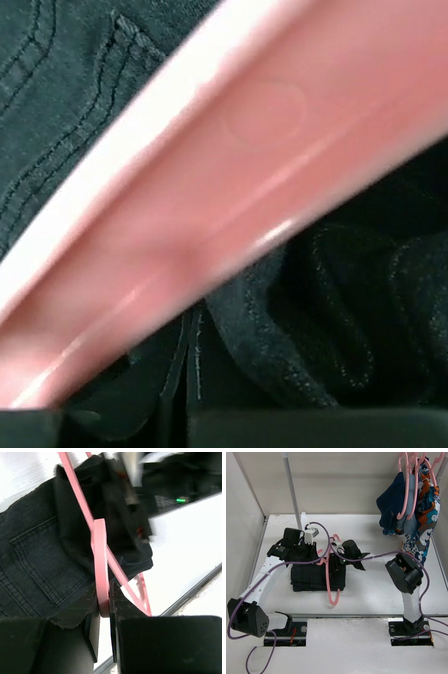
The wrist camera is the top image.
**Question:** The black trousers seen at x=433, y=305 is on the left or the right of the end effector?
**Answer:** right

